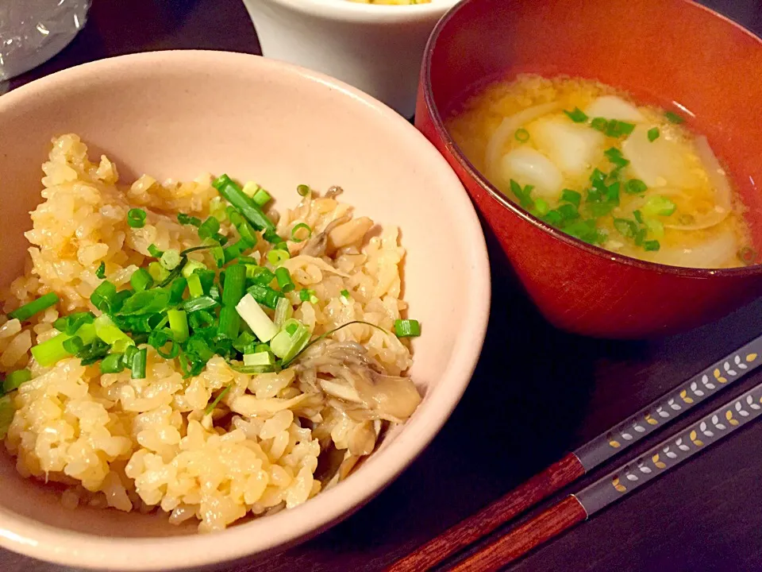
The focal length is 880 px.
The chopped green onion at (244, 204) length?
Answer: Best guess, 0.9 in.
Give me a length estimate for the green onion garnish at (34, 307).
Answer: 0.5 in or so.
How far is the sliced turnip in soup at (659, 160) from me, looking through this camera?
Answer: Close to 10.4 in.
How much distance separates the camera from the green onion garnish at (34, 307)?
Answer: It's about 8.6 in away.
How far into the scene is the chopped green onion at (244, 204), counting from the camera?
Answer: Depth: 9.7 in.
